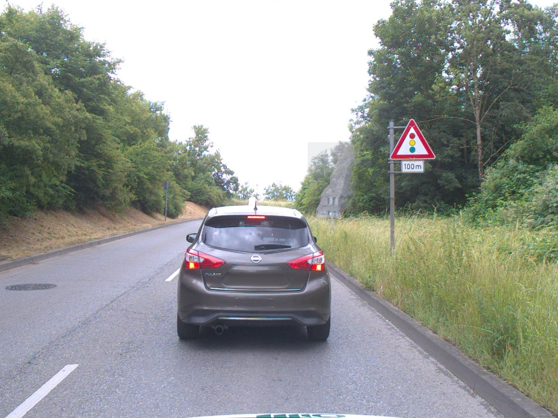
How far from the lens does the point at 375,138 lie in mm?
31897

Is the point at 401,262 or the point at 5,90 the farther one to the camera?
the point at 5,90

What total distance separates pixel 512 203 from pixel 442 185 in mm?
15533

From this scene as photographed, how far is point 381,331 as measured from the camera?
7217 mm

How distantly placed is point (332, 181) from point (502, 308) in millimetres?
17123

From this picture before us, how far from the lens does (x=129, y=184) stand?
110ft

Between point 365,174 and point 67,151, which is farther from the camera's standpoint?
point 365,174

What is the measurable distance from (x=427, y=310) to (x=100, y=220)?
946 inches

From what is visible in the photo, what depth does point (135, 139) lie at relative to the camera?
38666mm

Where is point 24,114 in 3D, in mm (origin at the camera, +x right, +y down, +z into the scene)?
(-6769, -2396, 14871)

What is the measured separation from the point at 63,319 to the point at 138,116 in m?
30.4

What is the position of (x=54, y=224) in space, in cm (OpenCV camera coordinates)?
(-879, 58, 2190)

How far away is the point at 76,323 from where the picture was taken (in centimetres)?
724

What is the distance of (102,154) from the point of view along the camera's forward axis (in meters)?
26.7

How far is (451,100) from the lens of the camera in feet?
99.5

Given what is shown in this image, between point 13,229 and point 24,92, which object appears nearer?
point 24,92

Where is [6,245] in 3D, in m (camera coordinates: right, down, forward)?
(-7.80, 1.00, 16.00)

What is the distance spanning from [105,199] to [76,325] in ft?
79.0

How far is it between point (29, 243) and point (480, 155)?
20.3 m

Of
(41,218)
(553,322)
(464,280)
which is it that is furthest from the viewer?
(41,218)

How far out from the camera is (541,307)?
4905 mm

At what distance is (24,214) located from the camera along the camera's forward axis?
1981 cm

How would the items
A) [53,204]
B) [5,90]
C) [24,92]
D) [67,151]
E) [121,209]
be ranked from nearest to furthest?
[5,90] → [24,92] → [67,151] → [53,204] → [121,209]
